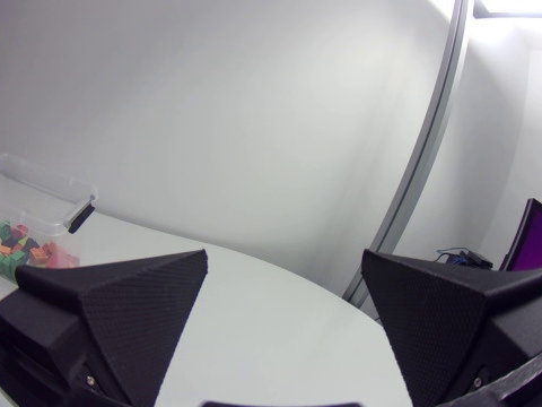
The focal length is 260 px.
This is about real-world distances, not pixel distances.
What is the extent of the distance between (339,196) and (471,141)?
82.2cm

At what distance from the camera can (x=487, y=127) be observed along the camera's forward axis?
0.983 m

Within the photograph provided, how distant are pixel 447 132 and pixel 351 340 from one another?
0.942 metres

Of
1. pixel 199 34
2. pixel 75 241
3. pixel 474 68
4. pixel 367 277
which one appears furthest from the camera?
pixel 474 68

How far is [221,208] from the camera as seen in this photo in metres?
0.767

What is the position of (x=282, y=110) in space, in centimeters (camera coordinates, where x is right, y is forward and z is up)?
(3.2, 71.1, 27.0)

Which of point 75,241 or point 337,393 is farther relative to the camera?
point 75,241

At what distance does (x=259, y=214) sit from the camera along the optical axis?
80.6cm

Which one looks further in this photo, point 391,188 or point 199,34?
point 391,188

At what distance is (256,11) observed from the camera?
1.907 feet

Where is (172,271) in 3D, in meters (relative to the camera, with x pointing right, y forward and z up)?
(-0.032, 0.076, -0.022)

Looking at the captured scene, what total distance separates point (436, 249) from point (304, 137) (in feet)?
3.158

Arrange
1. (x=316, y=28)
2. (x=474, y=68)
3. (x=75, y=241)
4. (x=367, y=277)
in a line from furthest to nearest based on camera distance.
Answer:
(x=474, y=68) → (x=316, y=28) → (x=75, y=241) → (x=367, y=277)

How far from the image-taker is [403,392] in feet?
1.262

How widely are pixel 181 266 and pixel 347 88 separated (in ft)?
2.640

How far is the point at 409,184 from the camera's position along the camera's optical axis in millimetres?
636

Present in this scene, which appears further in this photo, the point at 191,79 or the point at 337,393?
the point at 191,79

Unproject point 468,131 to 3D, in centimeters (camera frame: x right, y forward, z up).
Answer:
(95.5, 94.5, 34.0)

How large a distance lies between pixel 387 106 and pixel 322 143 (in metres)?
0.292

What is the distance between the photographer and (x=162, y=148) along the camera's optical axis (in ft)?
2.160

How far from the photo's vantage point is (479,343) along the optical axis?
3.5 cm

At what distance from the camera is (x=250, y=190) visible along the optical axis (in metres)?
0.772

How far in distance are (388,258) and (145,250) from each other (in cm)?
64.1
